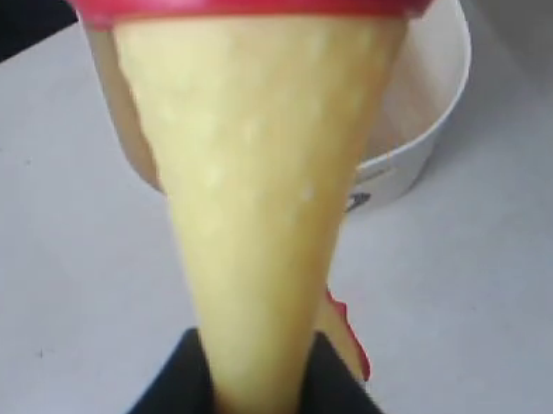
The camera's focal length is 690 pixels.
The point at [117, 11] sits 3 inches from the camera.
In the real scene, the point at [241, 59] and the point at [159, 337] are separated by 16 inches, point to point.
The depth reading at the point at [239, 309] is 3 inches.
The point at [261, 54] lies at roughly 3 inches from the camera.
